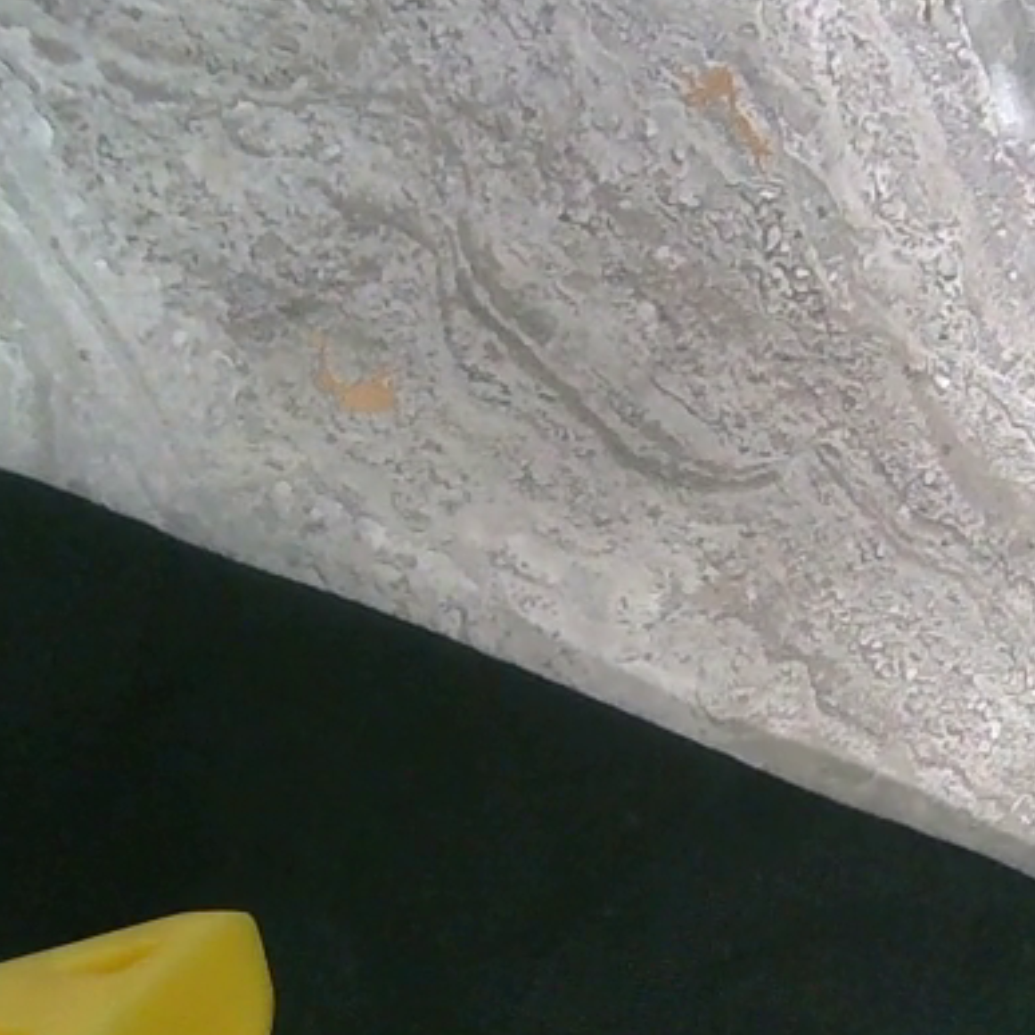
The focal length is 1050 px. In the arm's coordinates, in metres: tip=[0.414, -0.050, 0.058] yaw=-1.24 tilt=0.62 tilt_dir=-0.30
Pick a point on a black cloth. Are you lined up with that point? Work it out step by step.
Black cloth: at (600, 972)
Going straight down, the gripper lands at: (553, 876)
Gap right in the picture ≈ 0.006 m
Gap up in the picture ≈ -0.013 m
Picture right, in the arm's axes = (cos(yaw), sin(yaw)) = (cos(-1.24), sin(-1.24)) = (0.325, -0.946)
Picture up, in the arm's axes = (-sin(yaw), cos(yaw)) = (0.946, 0.325)
Move = gap right · picture right + gap up · picture up = 0.006 · (0.325, -0.946) + (-0.013) · (0.946, 0.325) = (-0.010, -0.010) m
New position = tip + move = (0.414, -0.050) + (-0.010, -0.010) = (0.404, -0.060) m
Length of the move = √((-0.010)² + (-0.010)²) = 0.014 m
Lined up (within 0.02 m)? 0.014 < 0.02, so yes
